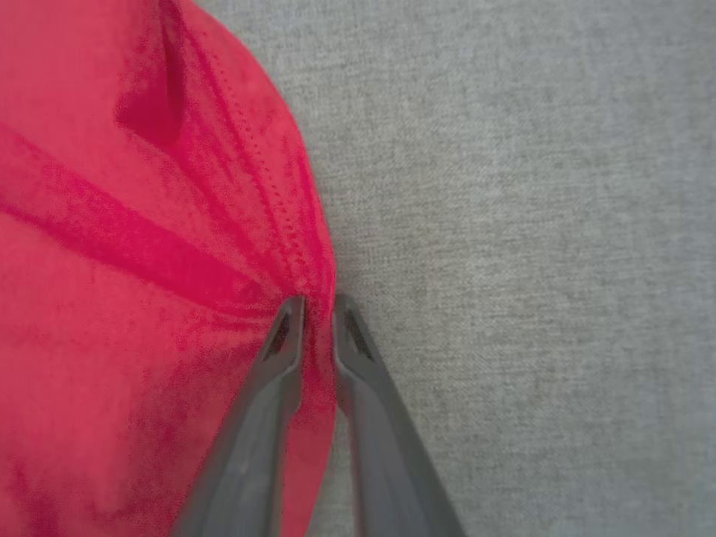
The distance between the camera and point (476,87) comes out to 0.103 metres.
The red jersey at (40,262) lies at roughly 0.101 metres from the camera.
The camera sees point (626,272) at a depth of 0.097 metres.
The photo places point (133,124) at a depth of 0.103 metres.
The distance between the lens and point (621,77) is 0.102 metres.
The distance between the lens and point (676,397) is 0.094 metres.
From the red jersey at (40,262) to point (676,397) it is 0.181 metres.
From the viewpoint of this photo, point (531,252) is 0.098 metres away.
